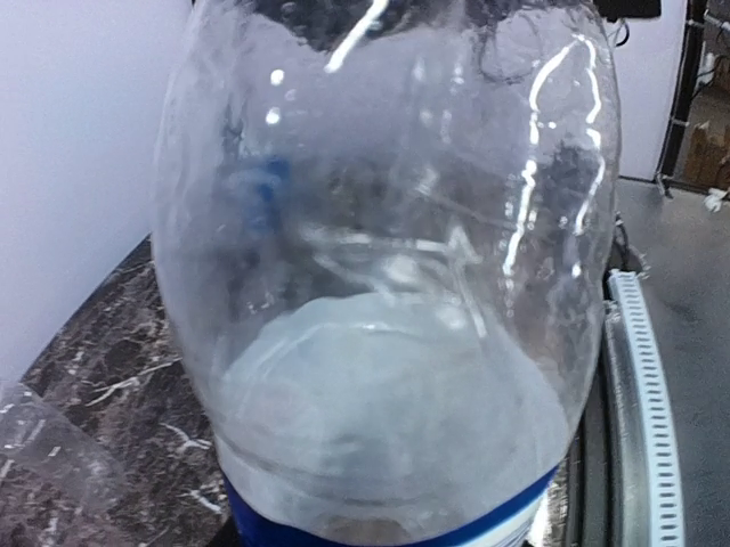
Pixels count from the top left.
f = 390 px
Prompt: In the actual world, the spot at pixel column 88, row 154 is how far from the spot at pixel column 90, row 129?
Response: I get 44 mm.

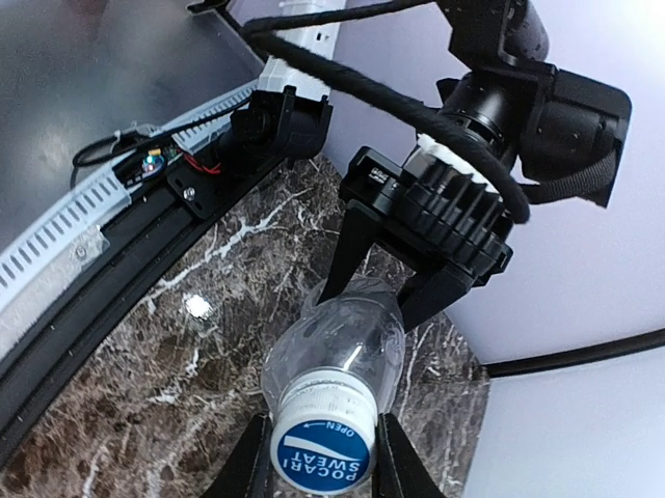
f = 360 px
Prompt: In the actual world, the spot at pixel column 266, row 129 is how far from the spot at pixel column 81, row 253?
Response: I get 217 mm.

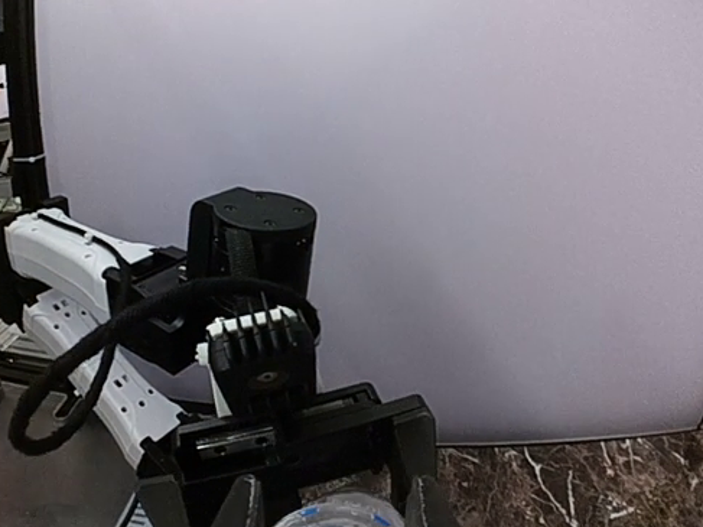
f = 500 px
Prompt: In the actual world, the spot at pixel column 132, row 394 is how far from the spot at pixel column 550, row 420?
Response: I get 553 mm.

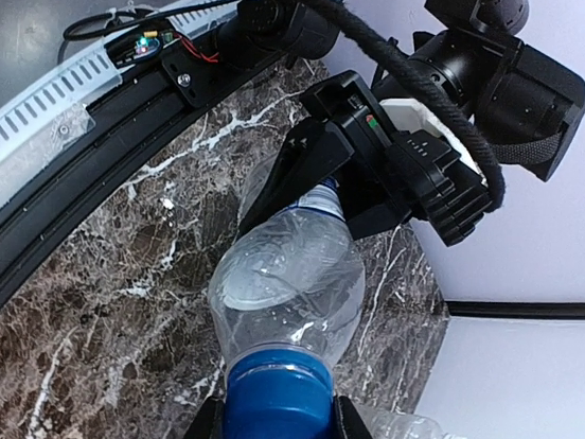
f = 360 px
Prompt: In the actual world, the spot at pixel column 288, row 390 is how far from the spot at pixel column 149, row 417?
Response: I get 303 mm.

